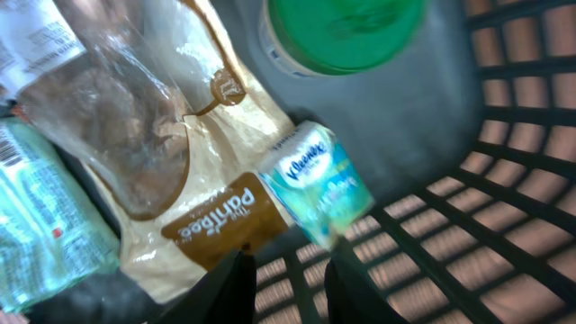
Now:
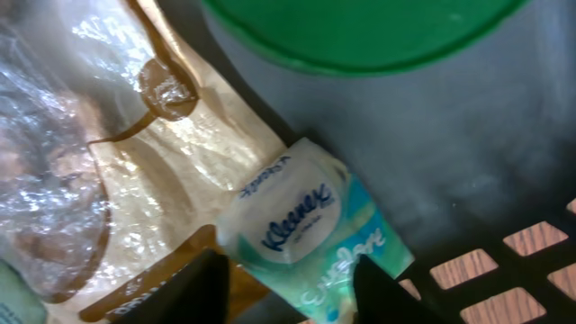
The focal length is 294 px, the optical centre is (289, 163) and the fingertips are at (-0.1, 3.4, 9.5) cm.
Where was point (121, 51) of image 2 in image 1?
[203, 63]
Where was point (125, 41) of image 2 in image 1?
[206, 58]
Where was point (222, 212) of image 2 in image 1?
[256, 164]
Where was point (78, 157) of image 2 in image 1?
[172, 124]
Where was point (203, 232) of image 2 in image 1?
[244, 176]
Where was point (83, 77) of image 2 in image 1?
[178, 78]
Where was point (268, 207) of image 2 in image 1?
[290, 153]
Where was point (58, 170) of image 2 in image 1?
[159, 132]
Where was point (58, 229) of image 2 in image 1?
[156, 170]
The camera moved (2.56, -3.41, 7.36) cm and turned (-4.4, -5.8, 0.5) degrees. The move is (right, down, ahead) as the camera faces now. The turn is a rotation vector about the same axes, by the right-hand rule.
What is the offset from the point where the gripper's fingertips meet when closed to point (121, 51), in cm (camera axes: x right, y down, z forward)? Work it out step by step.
Match in image 1: (203, 63)
Lens distortion: small
Without the rotation = (203, 63) rotated by (4.4, 5.8, -0.5) degrees = (232, 41)
Disparity in x = 232 - 121 = 111 px
Pixels from centre = 232 - 289 = -57 px
Depth = (focal length * move right - pixels from centre * move ahead) / disparity = (294 * 2.56 - (-57) * 7.36) / 111 = (752.64 - (-419.52)) / 111 = 1172.16 / 111 = 10.6 cm
Right of the camera = (x - centre x) * depth / focal length = (121 - 289) * 10.6 / 294 = -6.1 cm
Down from the camera = (y - centre y) * depth / focal length = (51 - 163) * 10.6 / 294 = -4.0 cm
Offset = (right, down, depth) - fingertips = (-6.1, -4.0, 10.6) - (-0.1, 3.4, 9.5) = (-6.0, -7.4, 1.1) cm
If I closed now, would that point be between the fingertips? no
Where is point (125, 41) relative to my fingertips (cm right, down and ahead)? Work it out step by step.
Match in image 1: (206, 58)
Lens distortion: small
Without the rotation = (206, 58) rotated by (4.4, 5.8, -0.5) degrees = (234, 35)
Disparity in x = 234 - 125 = 109 px
Pixels from centre = 234 - 289 = -55 px
Depth = (focal length * move right - pixels from centre * move ahead) / disparity = (294 * 2.56 - (-55) * 7.36) / 109 = (752.64 - (-404.8)) / 109 = 1157.44 / 109 = 10.6 cm
Right of the camera = (x - centre x) * depth / focal length = (125 - 289) * 10.6 / 294 = -5.9 cm
Down from the camera = (y - centre y) * depth / focal length = (41 - 163) * 10.6 / 294 = -4.4 cm
Offset = (right, down, depth) - fingertips = (-5.9, -4.4, 10.6) - (-0.1, 3.4, 9.5) = (-5.8, -7.8, 1.1) cm
If I closed now, would that point be between the fingertips? no
